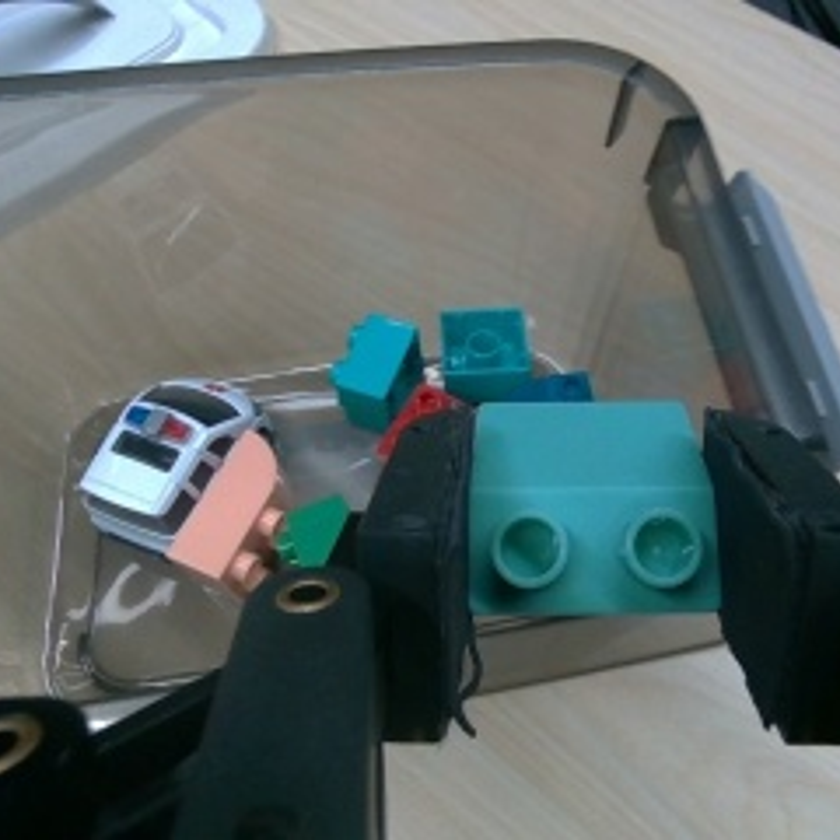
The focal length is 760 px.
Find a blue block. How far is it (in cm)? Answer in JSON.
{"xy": [379, 376], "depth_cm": 26.6}
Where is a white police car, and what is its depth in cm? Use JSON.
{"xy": [176, 428], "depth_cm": 24.2}
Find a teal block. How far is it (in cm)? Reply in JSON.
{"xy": [589, 484], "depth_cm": 9.3}
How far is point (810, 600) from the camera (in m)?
0.07
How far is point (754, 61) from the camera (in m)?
0.41
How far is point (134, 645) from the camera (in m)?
0.25
